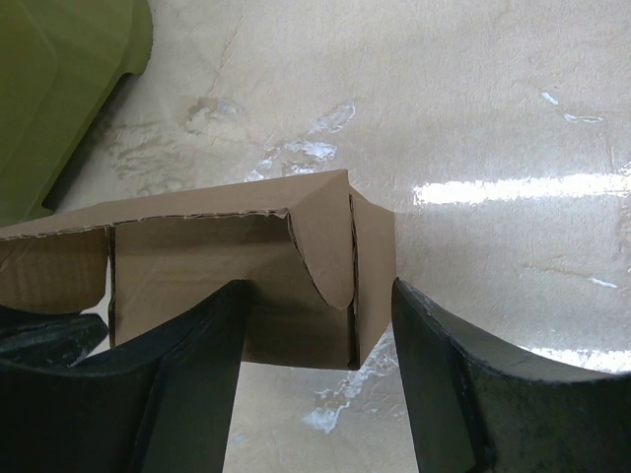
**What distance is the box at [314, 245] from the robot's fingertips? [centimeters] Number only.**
4.8

